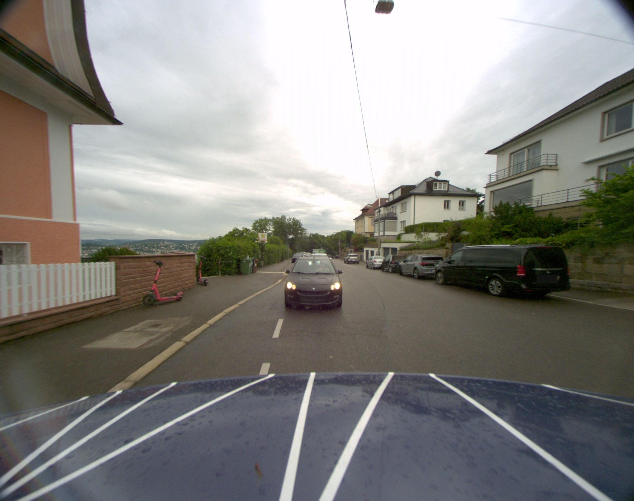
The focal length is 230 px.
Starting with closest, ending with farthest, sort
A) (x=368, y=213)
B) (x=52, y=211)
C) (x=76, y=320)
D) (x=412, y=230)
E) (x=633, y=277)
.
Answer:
(x=76, y=320)
(x=52, y=211)
(x=633, y=277)
(x=412, y=230)
(x=368, y=213)

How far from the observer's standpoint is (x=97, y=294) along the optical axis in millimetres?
5082

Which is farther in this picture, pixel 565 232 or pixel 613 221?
pixel 565 232

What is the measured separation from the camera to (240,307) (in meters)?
7.02

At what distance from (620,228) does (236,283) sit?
1556 cm

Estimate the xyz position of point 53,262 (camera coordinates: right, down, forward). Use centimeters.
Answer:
(-683, 32, 589)

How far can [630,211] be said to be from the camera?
8.30 m

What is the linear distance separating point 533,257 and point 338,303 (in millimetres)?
6688

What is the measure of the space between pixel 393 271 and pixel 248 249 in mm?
11819

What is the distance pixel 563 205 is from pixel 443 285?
926cm

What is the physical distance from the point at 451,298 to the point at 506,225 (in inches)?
417

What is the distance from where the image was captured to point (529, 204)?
57.1 feet

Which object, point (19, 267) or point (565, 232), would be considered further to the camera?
point (565, 232)

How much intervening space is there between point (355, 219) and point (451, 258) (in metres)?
63.7

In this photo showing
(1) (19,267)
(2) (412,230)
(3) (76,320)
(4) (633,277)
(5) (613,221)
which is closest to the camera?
(3) (76,320)

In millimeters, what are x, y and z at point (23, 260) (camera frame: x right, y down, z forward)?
(-6808, 227, 5251)

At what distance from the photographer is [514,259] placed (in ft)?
26.1

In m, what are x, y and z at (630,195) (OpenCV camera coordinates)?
(10.62, -1.87, 8.07)

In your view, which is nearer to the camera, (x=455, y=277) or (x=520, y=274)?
(x=520, y=274)

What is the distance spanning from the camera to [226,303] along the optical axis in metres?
7.43

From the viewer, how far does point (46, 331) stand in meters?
3.98

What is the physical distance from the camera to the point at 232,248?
44.7ft

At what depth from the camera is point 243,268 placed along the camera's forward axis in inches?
561
